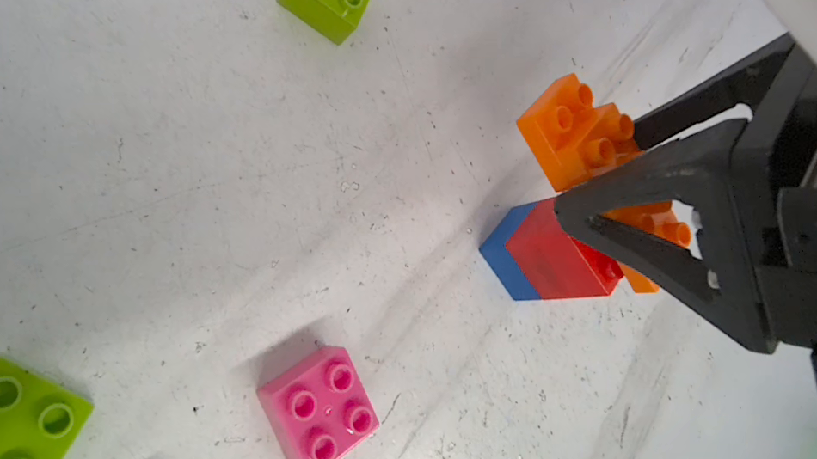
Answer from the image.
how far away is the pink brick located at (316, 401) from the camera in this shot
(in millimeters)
about 203mm

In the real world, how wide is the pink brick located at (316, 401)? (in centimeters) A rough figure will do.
about 3cm

